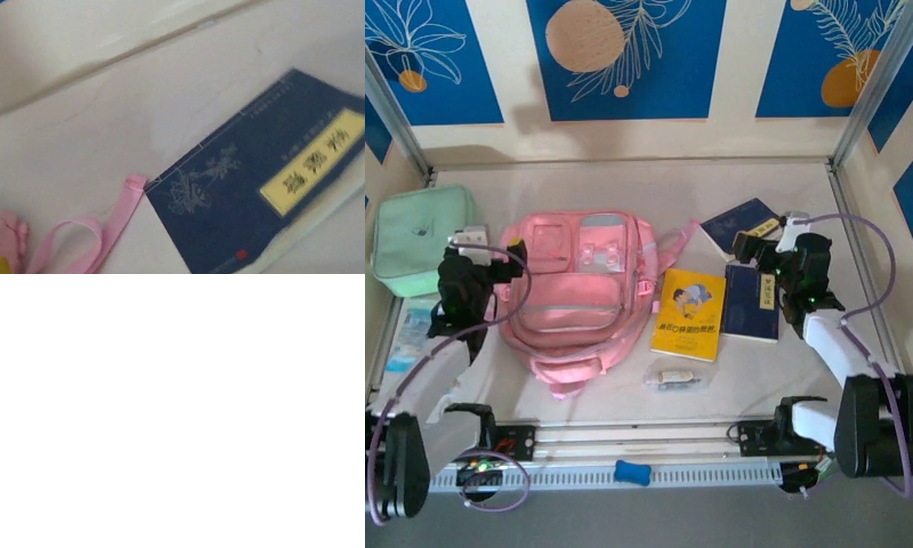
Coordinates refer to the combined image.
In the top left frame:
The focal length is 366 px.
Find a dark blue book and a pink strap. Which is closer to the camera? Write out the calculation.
Dark blue book: pixel (273, 168), depth ≈ 28.9 cm
Pink strap: pixel (111, 232), depth ≈ 33.9 cm
Depths: 28.9 < 33.9
Closer: dark blue book
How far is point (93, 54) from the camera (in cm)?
53.9
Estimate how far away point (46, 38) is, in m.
0.515
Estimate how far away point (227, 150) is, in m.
0.325
